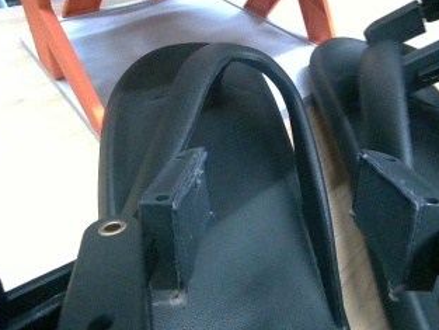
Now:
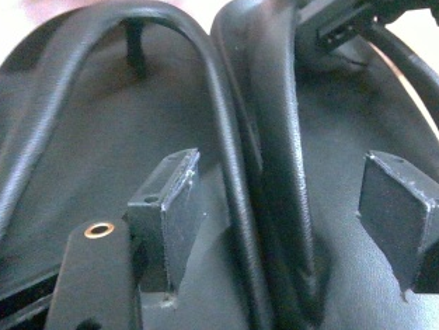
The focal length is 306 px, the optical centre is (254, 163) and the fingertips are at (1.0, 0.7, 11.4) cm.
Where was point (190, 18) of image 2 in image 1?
[275, 62]
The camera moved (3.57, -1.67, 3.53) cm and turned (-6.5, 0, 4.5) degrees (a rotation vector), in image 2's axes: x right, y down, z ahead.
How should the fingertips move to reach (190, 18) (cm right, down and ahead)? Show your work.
In image 1: (275, 62)
Lens distortion: small
Without the rotation = (275, 62) rotated by (6.5, 0, -4.5) degrees = (266, 20)
Parallax in x = 266 − 190 = 76 px
Pixels from centre = 266 − 254 = 12 px
Depth = (focal length × move right − pixels from centre × move ahead) / parallax = (306 × 3.57 − 12 × 3.53) / 76 = (1092.42 − 42.36) / 76 = 1050.06 / 76 = 13.8 cm
Right of the camera = (x − centre x) × depth / focal length = (190 − 254) × 13.8 / 306 = -2.9 cm
Down from the camera = (y − centre y) × depth / focal length = (18 − 163) × 13.8 / 306 = -6.5 cm
From the fingertips = (right, down, depth) − fingertips = (-2.9, -6.5, 13.8) − (1.0, 0.7, 11.4) = (-3.9, -7.2, 2.4) cm
Would closing now pinch that exact spot? no
